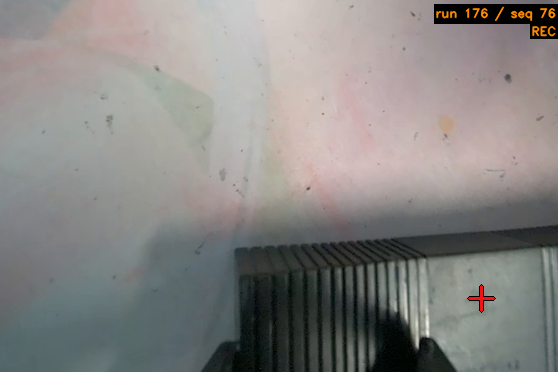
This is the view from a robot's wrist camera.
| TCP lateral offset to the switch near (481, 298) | 1.7 inches right. |
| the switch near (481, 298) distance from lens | 3.8 inches. |
